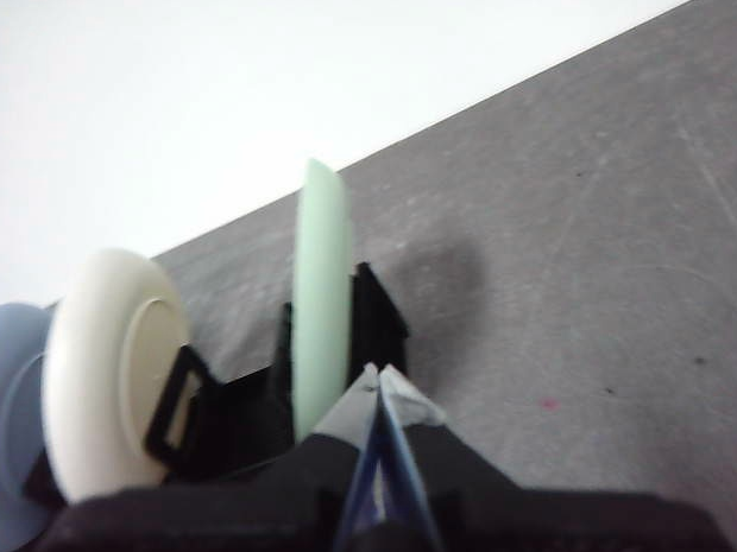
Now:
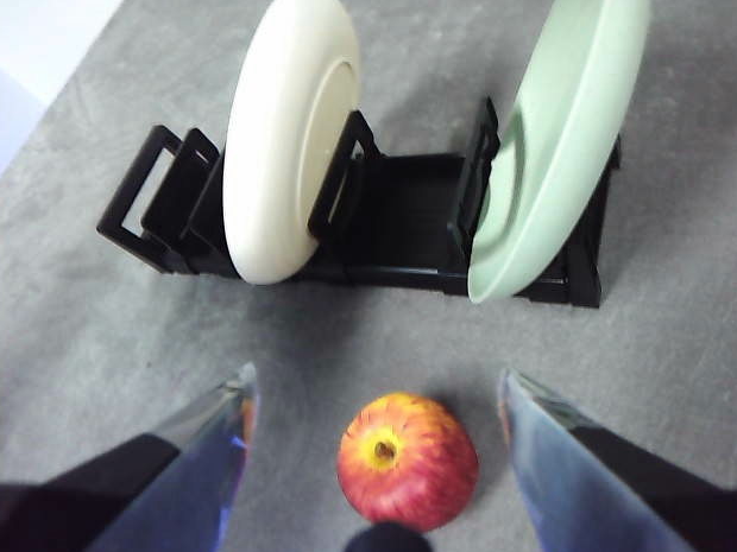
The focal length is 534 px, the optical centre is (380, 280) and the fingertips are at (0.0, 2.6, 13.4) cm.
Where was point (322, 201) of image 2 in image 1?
[159, 420]
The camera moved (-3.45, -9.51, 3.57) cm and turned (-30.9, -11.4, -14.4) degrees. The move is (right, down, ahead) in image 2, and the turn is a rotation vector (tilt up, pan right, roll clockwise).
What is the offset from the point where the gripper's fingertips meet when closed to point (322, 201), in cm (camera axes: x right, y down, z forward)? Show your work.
Same point in image 1: (159, 420)
Lens distortion: small
Corrected for the turn = (159, 420) rotated by (30.9, 11.4, 14.4) degrees = (282, 82)
Shift in y = 82 - 201 = -119 px
Pixels from centre = 82 - 280 = -198 px
Depth = (focal length · move down - pixels from centre · move ahead) / shift = (534 · (-9.51) - (-198) · 3.57) / (-119) = (-5078.34 - (-706.86)) / (-119) = -4371.48 / (-119) = 36.7 cm
Right of the camera = (x - centre x) · depth / focal length = (322 - 380) · 36.7 / 534 = -4.0 cm
Down from the camera = (y - centre y) · depth / focal length = (201 - 280) · 36.7 / 534 = -5.4 cm
From the fingertips = (right, down, depth) - fingertips = (-4.0, -5.4, 36.7) - (0.0, 2.6, 13.4) = (-4.0, -8.0, 23.3) cm
Would closing now pinch that exact spot? no
